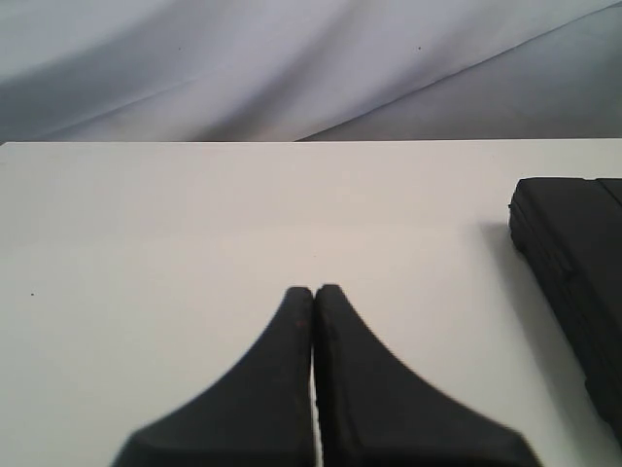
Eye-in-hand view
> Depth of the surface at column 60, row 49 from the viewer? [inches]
33.6
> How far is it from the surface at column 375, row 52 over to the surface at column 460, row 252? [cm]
52.8
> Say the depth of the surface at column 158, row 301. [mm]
401
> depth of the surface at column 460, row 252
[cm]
45.0
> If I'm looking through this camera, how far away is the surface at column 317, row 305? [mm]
103
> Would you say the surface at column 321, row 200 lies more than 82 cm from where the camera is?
No.
